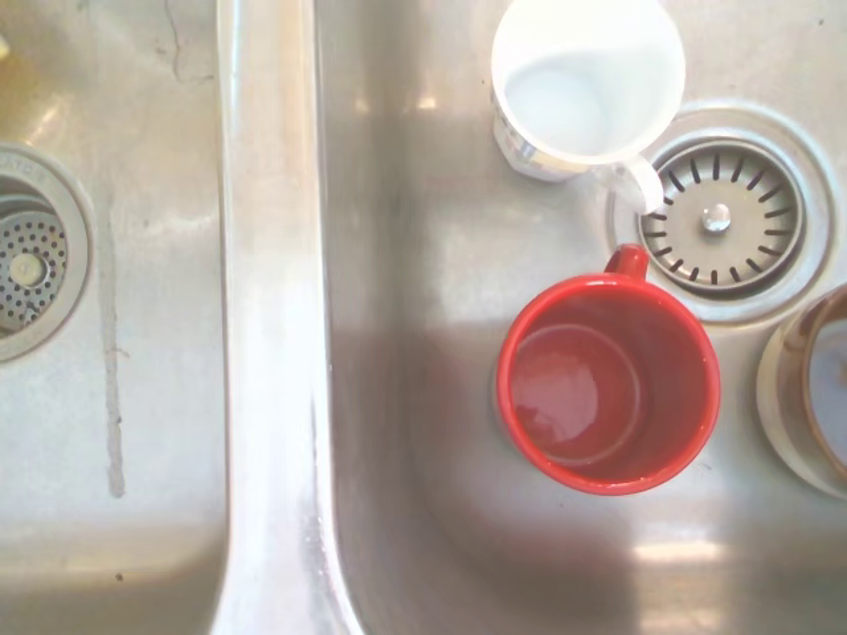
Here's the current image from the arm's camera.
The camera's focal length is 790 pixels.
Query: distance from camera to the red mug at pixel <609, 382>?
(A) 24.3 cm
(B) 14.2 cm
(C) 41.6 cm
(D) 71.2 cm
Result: (C)
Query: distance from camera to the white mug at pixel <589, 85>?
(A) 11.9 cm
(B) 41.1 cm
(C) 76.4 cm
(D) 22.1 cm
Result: (B)
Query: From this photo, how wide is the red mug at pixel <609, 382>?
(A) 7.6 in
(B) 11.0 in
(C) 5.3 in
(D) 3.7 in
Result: (D)
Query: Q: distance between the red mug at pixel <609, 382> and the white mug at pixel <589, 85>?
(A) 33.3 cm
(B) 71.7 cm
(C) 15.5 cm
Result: (C)
